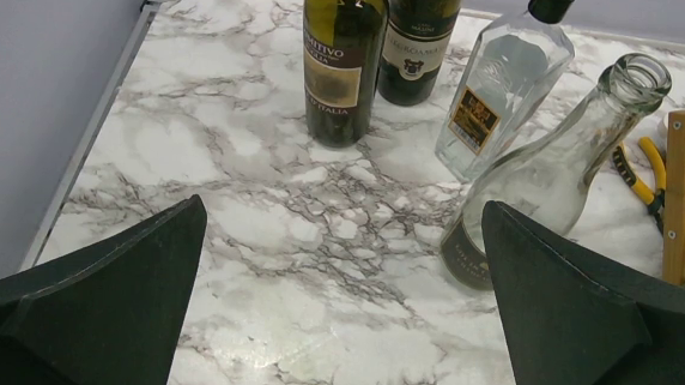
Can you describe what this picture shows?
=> Two dark wine bottles and two clear glass bottles stand on a marble-patterned surface, with a yellow-and-black handled tool at the right and two dark gripper fingers in the foreground.
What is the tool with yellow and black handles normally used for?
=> Gripping or cutting things
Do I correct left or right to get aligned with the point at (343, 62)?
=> left
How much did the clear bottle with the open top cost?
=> Can't tell from the photo
